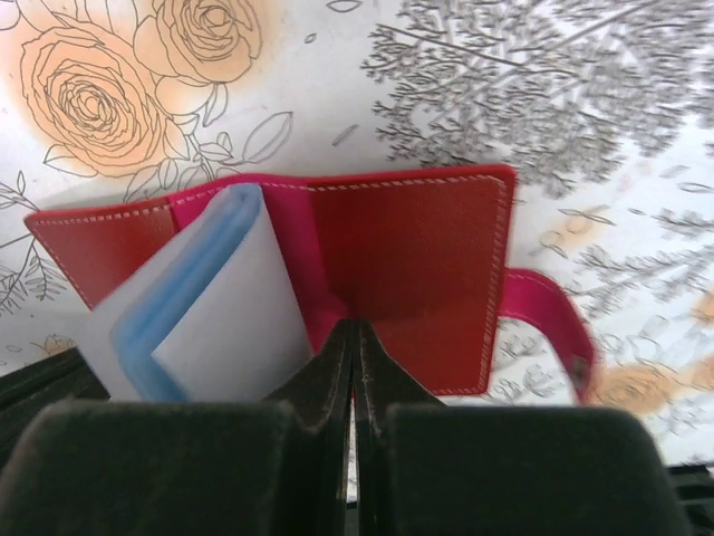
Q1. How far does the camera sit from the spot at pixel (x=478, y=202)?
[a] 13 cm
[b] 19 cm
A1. a

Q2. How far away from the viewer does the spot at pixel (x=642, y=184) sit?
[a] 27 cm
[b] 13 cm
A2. b

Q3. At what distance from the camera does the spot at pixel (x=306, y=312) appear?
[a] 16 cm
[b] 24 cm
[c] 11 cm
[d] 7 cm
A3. a

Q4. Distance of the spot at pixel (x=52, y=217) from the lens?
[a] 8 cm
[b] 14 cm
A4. b

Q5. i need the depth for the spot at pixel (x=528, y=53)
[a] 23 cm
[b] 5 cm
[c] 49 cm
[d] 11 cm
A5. d

